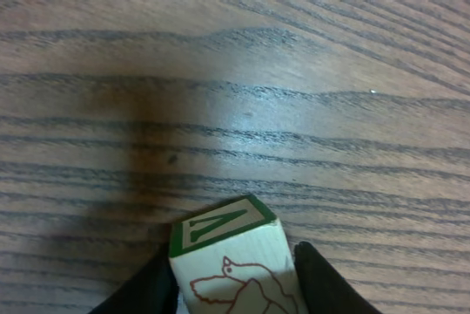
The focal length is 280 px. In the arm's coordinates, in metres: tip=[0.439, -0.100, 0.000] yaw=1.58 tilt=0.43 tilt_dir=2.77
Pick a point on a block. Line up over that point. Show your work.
Block: at (224, 228)
Going straight down, the gripper lands at: (229, 257)
Offset right in the image ≈ -0.004 m
Offset up in the image ≈ 0.013 m
Image right, in the arm's axes = (cos(yaw), sin(yaw)) = (cos(1.58), sin(1.58)) = (-0.009, 1.000)
Image up, in the arm's axes = (-sin(yaw), cos(yaw)) = (-1.000, -0.009)
Move = offset right × image right + offset up × image up = -0.004 × (-0.009, 1.000) + 0.013 × (-1.000, -0.009) = (-0.013, -0.004) m
New position = tip + move = (0.439, -0.100) + (-0.013, -0.004) = (0.426, -0.104) m
Distance to move = √((-0.013)² + (-0.004)²) = 0.014 m
Lined up to begin with (within 0.02 m)? 0.014 < 0.02, so yes
